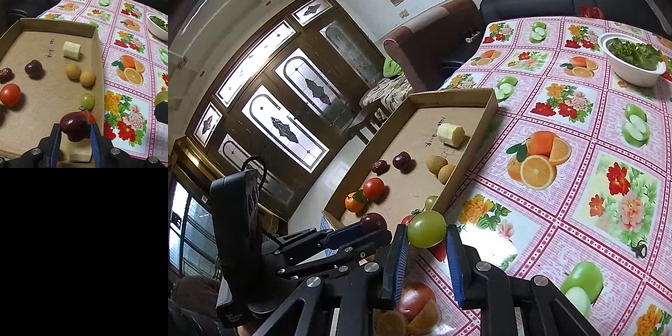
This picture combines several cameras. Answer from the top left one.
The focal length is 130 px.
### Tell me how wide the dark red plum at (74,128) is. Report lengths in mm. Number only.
27

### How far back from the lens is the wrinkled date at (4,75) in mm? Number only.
194

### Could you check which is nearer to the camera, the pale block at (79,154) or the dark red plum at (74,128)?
dark red plum

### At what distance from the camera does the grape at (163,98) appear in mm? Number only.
99

